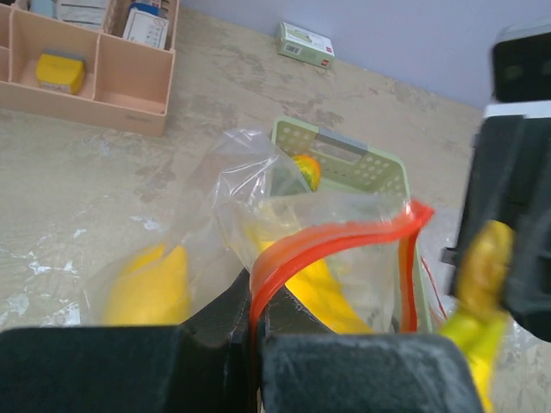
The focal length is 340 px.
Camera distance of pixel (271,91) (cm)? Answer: Its depth is about 58.4 centimeters.
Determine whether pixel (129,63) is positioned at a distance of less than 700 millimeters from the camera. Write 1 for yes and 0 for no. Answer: 1
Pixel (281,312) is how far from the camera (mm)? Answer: 86 millimeters from the camera.
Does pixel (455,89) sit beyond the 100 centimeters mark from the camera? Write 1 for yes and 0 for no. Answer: 0
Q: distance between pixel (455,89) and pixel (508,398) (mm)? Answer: Approximately 682 millimeters.
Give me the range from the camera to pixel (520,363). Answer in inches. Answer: The camera is 20.1 inches from pixel (520,363).
